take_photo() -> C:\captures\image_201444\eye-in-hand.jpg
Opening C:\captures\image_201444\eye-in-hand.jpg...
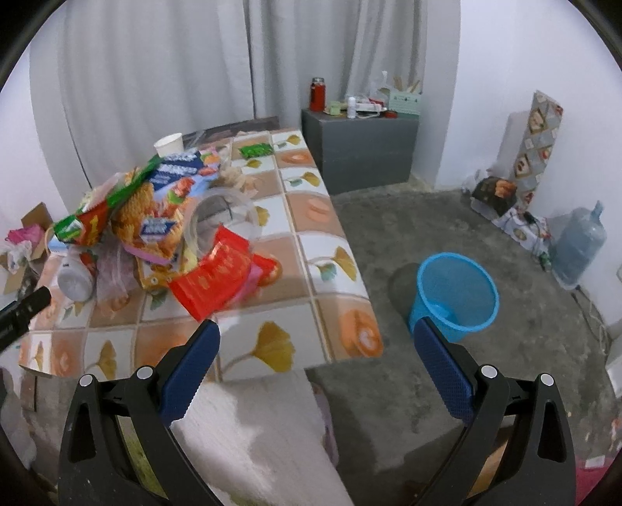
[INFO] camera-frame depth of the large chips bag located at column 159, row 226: 21 cm
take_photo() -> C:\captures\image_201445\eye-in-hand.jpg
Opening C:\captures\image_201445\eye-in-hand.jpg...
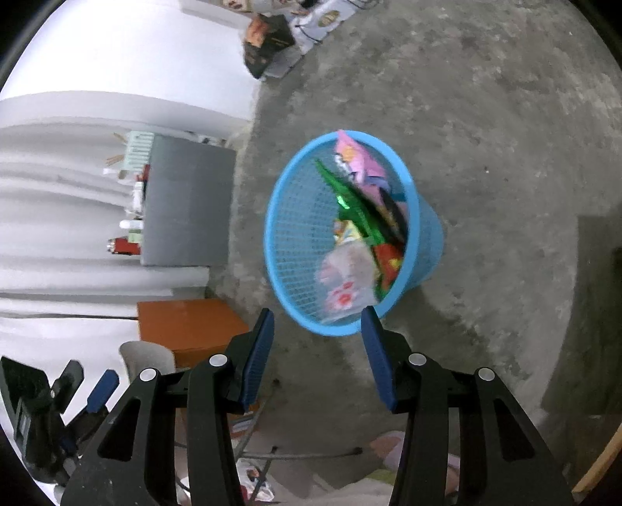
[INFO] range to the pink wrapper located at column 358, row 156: 24 cm
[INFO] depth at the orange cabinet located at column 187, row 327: 73 cm
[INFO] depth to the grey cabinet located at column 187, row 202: 88 cm
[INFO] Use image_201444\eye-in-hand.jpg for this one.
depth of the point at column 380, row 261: 87 cm
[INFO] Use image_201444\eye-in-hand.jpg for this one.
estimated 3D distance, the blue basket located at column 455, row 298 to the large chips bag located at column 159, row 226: 78 cm
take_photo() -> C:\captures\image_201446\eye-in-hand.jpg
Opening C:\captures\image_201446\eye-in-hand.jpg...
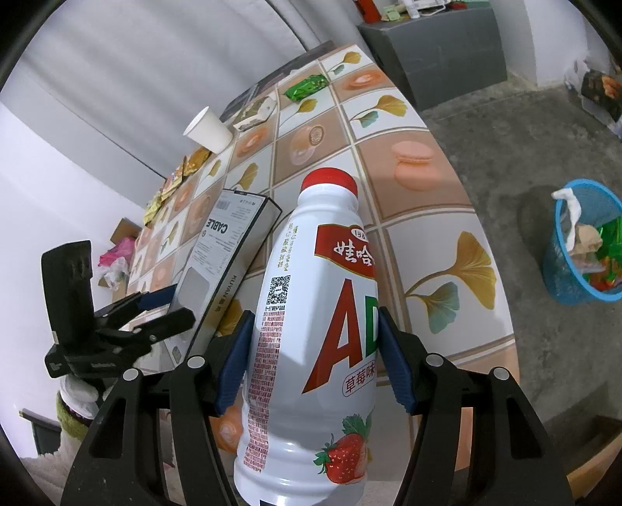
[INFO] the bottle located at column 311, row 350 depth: 9 cm
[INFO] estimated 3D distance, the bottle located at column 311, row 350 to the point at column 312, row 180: 10 cm
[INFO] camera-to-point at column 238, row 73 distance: 86 cm
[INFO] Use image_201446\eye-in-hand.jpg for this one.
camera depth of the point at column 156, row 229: 48 cm
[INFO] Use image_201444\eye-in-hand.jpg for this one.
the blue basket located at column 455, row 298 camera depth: 67 cm
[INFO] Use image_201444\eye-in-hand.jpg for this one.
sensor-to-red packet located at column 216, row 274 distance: 21 cm
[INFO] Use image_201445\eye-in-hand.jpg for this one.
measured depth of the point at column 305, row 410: 61 cm
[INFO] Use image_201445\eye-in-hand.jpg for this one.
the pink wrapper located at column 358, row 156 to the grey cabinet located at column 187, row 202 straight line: 87 cm
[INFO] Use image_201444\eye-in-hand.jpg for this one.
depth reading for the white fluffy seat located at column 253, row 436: 18 cm
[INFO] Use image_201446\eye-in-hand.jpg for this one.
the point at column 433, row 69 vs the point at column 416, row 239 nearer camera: the point at column 416, row 239
